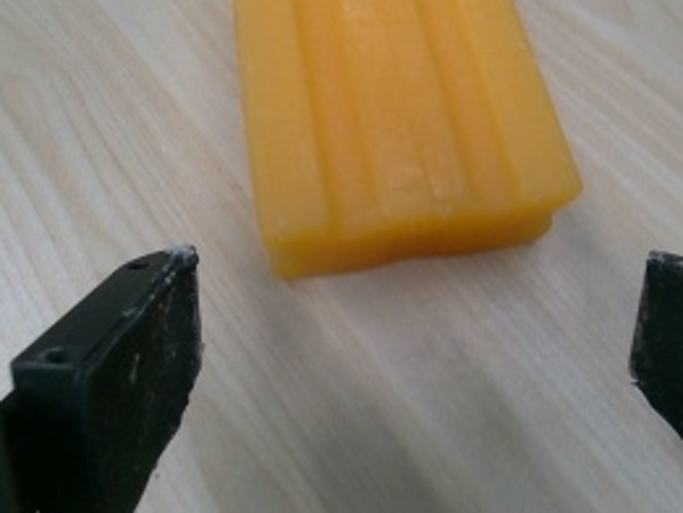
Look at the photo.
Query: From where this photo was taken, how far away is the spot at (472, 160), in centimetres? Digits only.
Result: 13
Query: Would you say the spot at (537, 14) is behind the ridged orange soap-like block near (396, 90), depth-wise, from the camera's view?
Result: Yes
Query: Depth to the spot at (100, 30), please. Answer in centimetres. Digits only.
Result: 17
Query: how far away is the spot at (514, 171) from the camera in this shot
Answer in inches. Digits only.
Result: 5
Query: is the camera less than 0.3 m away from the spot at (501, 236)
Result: Yes
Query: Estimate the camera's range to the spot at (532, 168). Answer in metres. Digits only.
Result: 0.13
